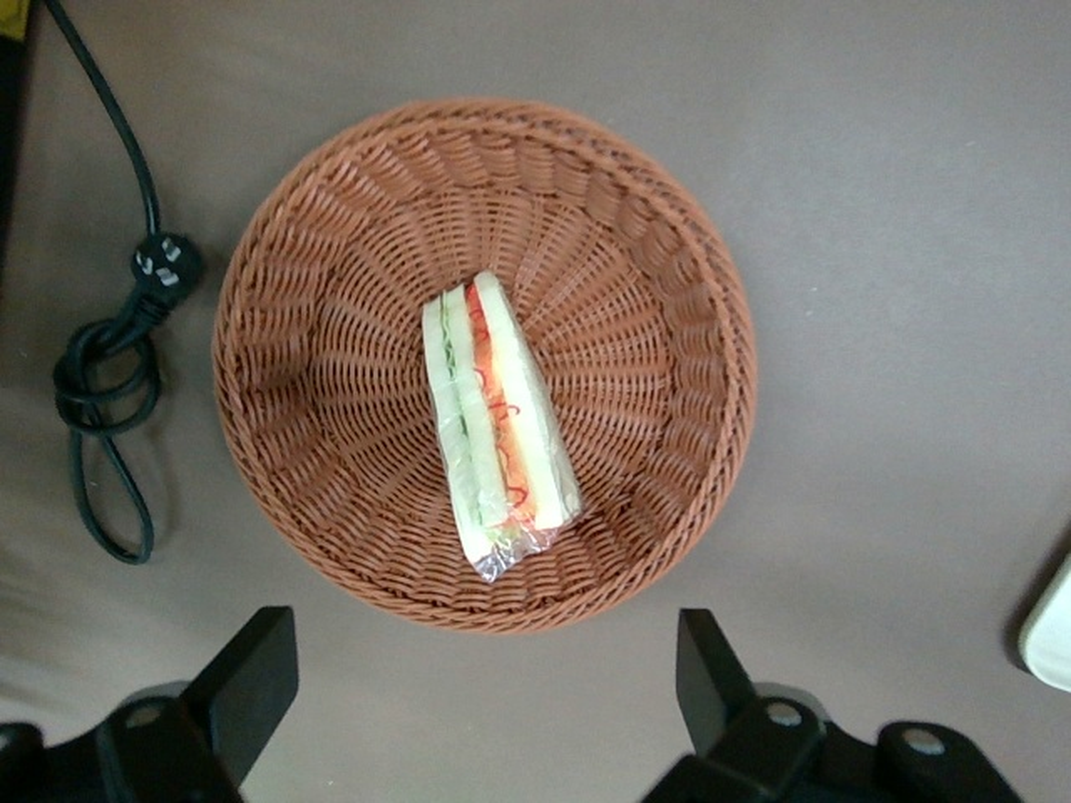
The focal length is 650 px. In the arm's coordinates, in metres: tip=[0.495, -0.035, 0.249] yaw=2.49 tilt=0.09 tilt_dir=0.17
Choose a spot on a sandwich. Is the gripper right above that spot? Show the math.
Sandwich: pixel (494, 422)
Spot straight below the gripper: (530, 453)
Offset right in the image ≈ -0.018 m
Offset up in the image ≈ 0.012 m
Image right, in the arm's axes = (cos(yaw), sin(yaw)) = (cos(2.49), sin(2.49)) = (-0.795, 0.606)
Image up, in the arm's axes = (-sin(yaw), cos(yaw)) = (-0.606, -0.795)
Move = offset right * image right + offset up * image up = -0.018 * (-0.795, 0.606) + 0.012 * (-0.606, -0.795) = (0.007, -0.020) m
Target = tip + move = (0.495, -0.035) + (0.007, -0.020) = (0.502, -0.055) m
Length of the move = sqrt(0.007^2 + (-0.020)^2) = 0.021 m
Lined up (within 0.02 m)? 0.021 >= 0.02, so no
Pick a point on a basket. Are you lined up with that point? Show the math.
Basket: pixel (670, 301)
Spot straight below the gripper: (530, 453)
Offset right in the image ≈ 0.073 m
Offset up in the image ≈ 0.063 m
Image right, in the arm's axes = (cos(yaw), sin(yaw)) = (cos(2.49), sin(2.49)) = (-0.795, 0.606)
Image up, in the arm's axes = (-sin(yaw), cos(yaw)) = (-0.606, -0.795)
Move = offset right * image right + offset up * image up = 0.073 * (-0.795, 0.606) + 0.063 * (-0.606, -0.795) = (-0.096, -0.006) m
Target = tip + move = (0.495, -0.035) + (-0.096, -0.006) = (0.399, -0.041) m
Length of the move = sqrt((-0.096)^2 + (-0.006)^2) = 0.096 m
Lined up (within 0.02 m)? 0.096 >= 0.02, so no
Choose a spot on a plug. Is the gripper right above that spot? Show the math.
Plug: pixel (166, 268)
Spot straight below the gripper: (530, 453)
Offset right in the image ≈ -0.206 m
Offset up in the image ≈ 0.086 m
Image right, in the arm's axes = (cos(yaw), sin(yaw)) = (cos(2.49), sin(2.49)) = (-0.795, 0.606)
Image up, in the arm's axes = (-sin(yaw), cos(yaw)) = (-0.606, -0.795)
Move = offset right * image right + offset up * image up = -0.206 * (-0.795, 0.606) + 0.086 * (-0.606, -0.795) = (0.112, -0.193) m
Target = tip + move = (0.495, -0.035) + (0.112, -0.193) = (0.607, -0.228) m
Length of the move = sqrt(0.112^2 + (-0.193)^2) = 0.223 m
Lined up (within 0.02 m)? 0.223 >= 0.02, so no
